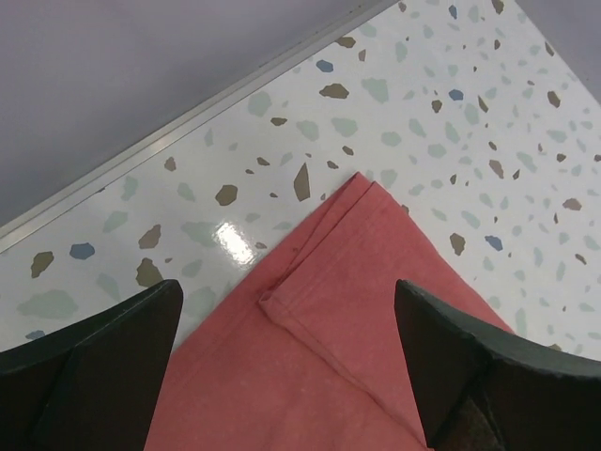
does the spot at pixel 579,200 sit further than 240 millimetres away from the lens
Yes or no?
yes
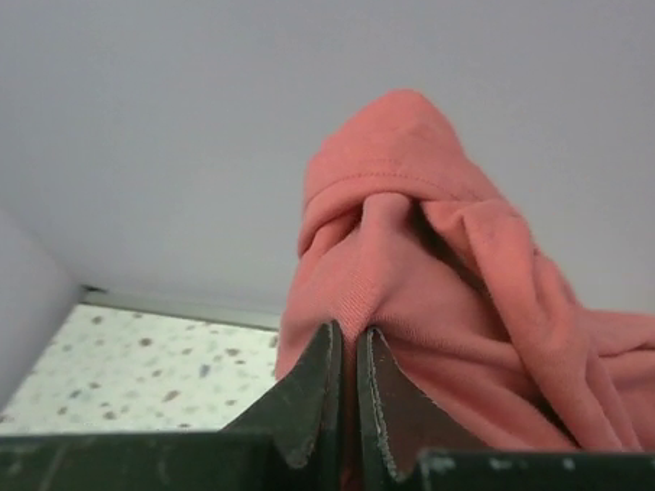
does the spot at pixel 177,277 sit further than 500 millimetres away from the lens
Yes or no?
yes
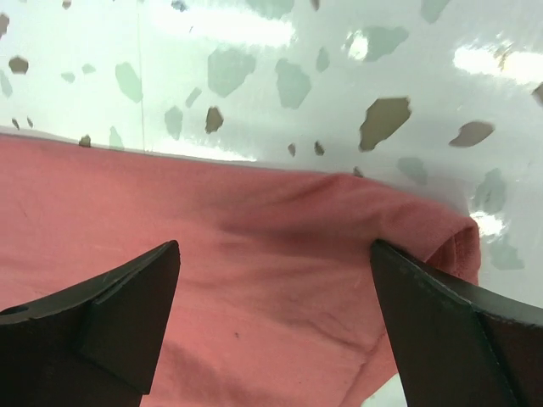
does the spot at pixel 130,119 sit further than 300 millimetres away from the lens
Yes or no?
no
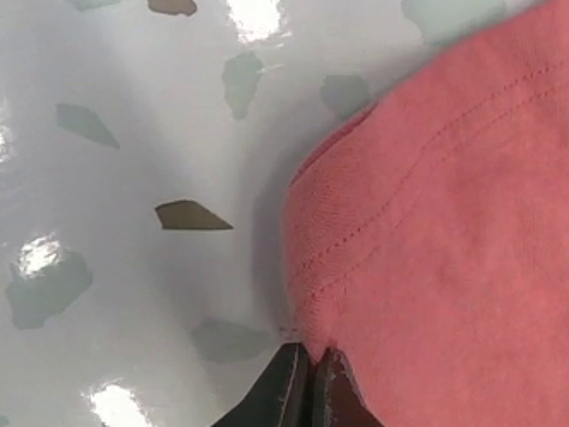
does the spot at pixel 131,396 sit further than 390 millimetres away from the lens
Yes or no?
no
